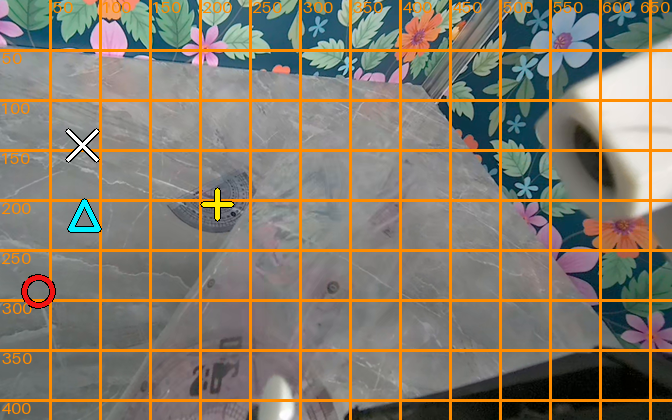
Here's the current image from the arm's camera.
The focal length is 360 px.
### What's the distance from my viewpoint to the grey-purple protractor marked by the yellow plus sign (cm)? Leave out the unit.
35.1

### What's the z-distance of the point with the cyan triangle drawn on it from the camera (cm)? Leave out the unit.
27.6

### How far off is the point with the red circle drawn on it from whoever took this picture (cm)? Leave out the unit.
22.8

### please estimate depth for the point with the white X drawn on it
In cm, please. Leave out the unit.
31.2

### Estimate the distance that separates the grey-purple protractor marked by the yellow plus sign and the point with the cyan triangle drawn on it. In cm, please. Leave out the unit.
12.1

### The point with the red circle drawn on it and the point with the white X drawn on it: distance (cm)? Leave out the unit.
14.5

